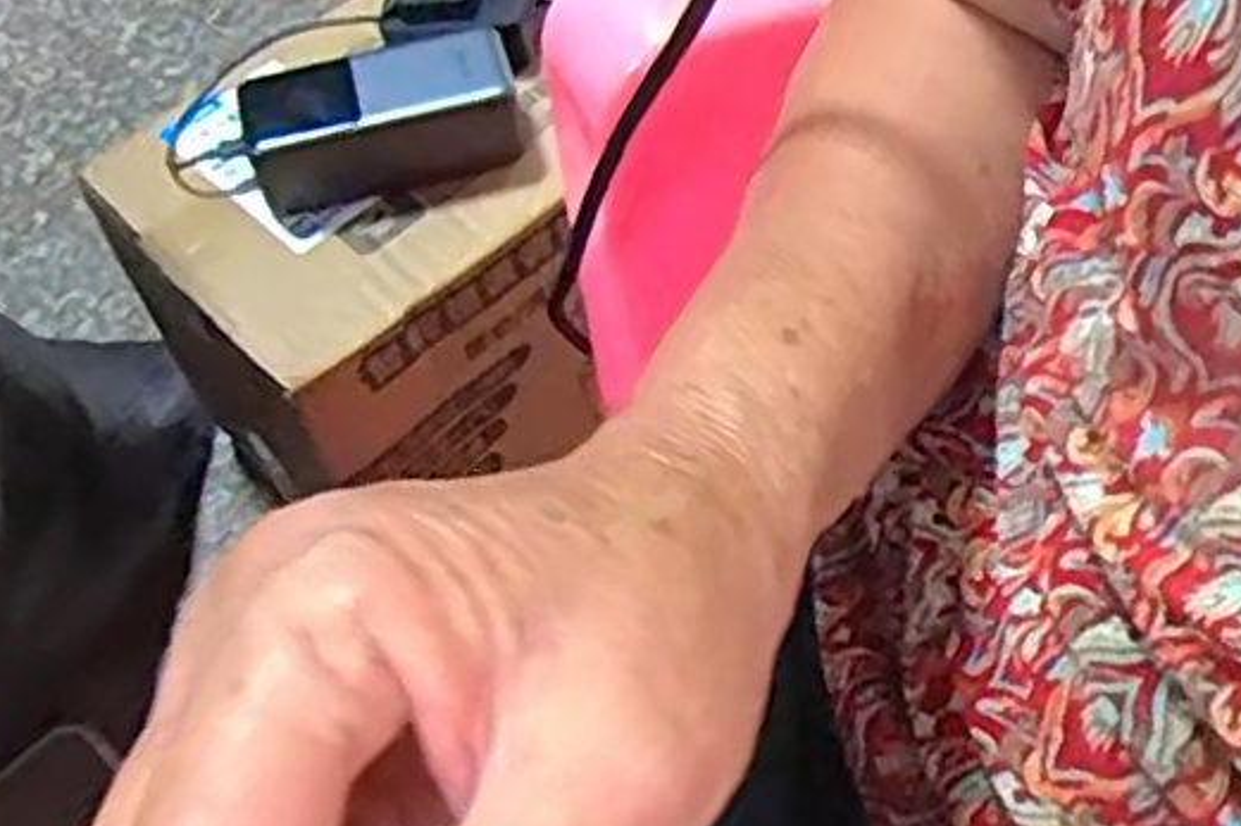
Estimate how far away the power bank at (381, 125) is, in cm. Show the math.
Opposite edges: (247, 154), (516, 90)
Physical size ≈ 13.8 cm
Size in pixels = sqrt((516 - 247)^2 + (154 - 90)^2) = 277 px
Focal length ≈ 1420 px
Depth = focal length * physical size / size in pixels = 1420 * 13.8 / 277 = 70.7 cm
